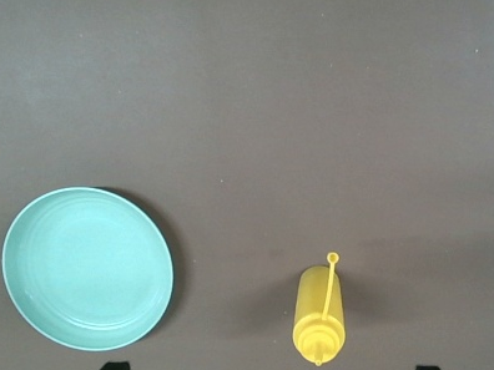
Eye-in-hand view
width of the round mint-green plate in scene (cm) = 19.8
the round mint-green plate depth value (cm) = 57.0
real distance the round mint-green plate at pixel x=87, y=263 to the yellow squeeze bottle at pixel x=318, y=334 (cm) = 30.8
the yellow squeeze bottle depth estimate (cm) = 42.9
